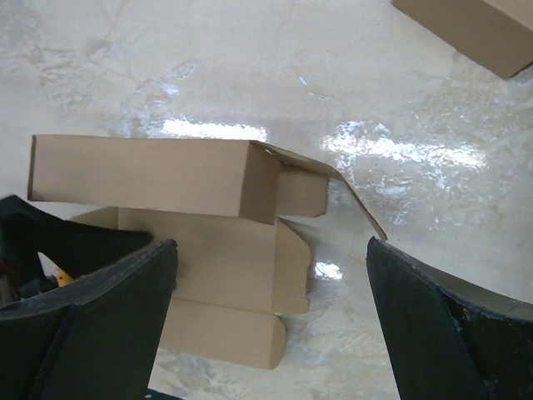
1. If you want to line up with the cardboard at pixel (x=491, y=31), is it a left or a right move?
right
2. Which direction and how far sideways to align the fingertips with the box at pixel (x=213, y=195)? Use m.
left by 0.035 meters
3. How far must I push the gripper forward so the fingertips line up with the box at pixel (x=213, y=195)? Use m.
around 0.051 meters
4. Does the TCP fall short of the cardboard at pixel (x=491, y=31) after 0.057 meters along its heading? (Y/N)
Y
